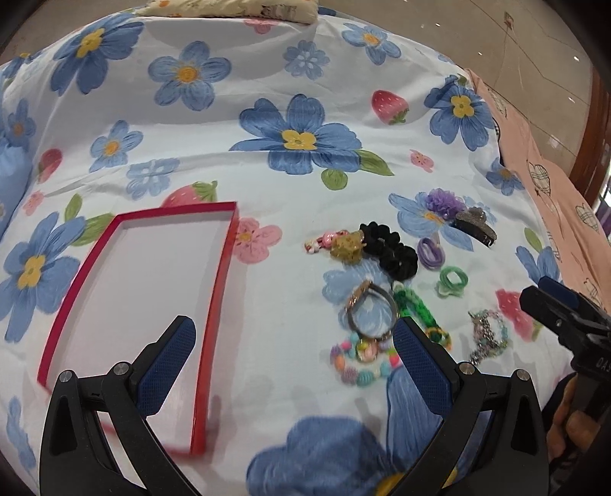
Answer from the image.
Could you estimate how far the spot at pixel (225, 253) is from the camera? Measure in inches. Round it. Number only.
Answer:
10
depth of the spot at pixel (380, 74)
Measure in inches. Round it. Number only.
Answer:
18
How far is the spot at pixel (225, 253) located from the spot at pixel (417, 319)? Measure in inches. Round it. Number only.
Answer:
9
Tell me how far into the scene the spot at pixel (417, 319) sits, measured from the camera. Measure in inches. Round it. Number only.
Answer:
8
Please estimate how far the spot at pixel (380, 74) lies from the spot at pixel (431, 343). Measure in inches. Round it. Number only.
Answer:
26
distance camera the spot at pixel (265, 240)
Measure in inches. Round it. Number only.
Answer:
11
